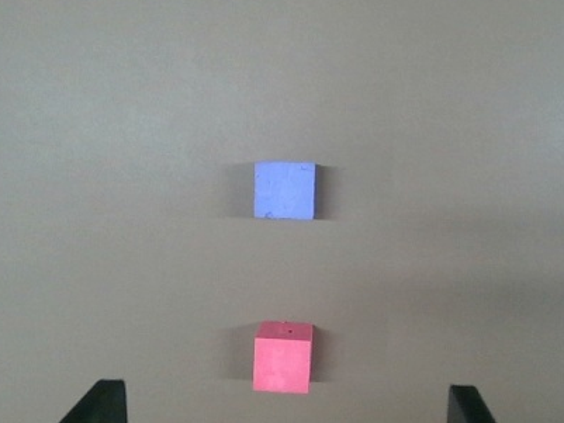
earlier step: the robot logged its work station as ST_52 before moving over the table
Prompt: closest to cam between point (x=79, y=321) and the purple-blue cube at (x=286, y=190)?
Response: purple-blue cube at (x=286, y=190)

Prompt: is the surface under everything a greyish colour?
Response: yes, the surface is greyish.

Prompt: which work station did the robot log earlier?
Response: the robot logged its work station as ST_52.

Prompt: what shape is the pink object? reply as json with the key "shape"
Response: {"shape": "cube"}

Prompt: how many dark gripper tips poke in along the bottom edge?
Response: two dark tips

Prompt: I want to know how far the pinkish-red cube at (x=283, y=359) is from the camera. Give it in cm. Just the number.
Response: 58.5

